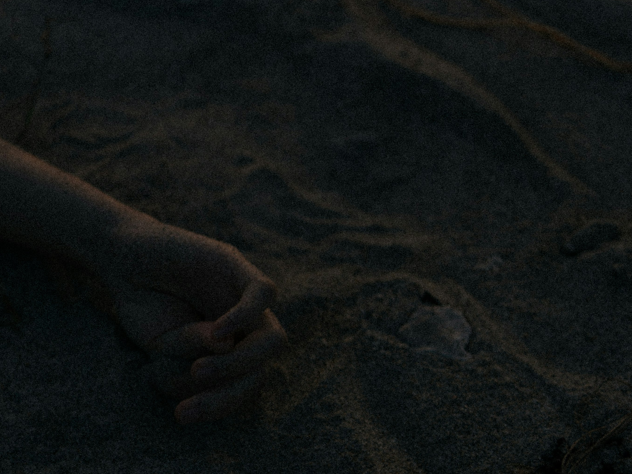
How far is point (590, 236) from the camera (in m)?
1.397
